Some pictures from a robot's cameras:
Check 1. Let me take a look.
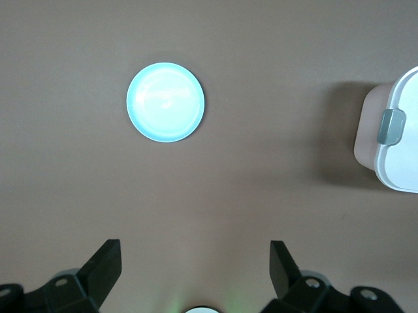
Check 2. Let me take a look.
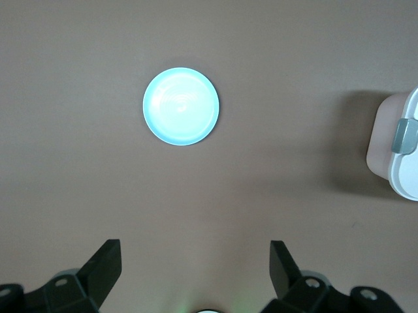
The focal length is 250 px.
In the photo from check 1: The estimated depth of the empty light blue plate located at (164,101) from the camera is 24 in.
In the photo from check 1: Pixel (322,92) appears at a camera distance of 24 in.
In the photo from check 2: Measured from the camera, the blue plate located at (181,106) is 24 in away.
